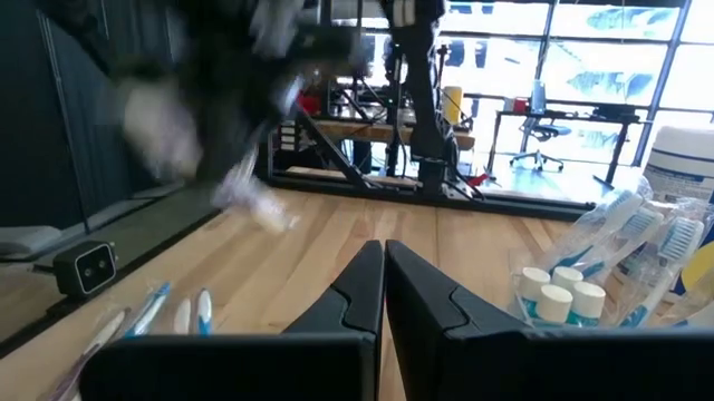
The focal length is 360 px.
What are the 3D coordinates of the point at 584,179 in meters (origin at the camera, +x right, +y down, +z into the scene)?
(2.334, -0.188, 3.670)

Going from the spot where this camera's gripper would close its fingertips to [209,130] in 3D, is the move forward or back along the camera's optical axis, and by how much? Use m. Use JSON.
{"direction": "forward", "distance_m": 0.104}

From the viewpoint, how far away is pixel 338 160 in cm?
75.2

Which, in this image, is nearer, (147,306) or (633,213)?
(633,213)

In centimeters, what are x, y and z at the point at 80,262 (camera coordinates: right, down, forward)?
(-28.2, 6.6, 37.0)

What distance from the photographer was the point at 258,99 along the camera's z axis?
222 mm

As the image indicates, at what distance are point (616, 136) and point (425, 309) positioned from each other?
4344 millimetres

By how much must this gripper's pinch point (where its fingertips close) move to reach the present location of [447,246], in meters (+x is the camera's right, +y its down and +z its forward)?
(0.133, 0.057, 0.454)

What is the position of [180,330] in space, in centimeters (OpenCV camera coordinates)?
(-16.3, 12.3, 33.6)

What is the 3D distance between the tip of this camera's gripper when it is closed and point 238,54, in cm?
16.8

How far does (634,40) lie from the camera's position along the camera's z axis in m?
3.378

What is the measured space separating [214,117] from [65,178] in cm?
271.1

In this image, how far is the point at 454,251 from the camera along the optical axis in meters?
0.552

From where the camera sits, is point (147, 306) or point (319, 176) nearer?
point (147, 306)

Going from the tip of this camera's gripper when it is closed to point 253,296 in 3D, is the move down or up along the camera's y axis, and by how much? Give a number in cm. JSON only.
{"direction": "down", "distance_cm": 9.3}

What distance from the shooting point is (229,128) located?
8.42 inches

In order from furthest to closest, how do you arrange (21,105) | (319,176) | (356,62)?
(21,105) > (319,176) > (356,62)

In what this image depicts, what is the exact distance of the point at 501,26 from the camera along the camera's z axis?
11.685ft

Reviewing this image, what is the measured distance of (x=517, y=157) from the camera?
3696 millimetres

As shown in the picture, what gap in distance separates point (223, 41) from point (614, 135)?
425.7cm

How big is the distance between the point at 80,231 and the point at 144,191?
0.669m

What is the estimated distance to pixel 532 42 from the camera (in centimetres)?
352.3

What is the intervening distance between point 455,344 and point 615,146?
436.3cm

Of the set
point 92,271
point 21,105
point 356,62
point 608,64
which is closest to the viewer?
point 356,62

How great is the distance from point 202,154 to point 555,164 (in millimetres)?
4090

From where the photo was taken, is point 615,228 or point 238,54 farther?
point 615,228

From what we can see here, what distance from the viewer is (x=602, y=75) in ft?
11.392
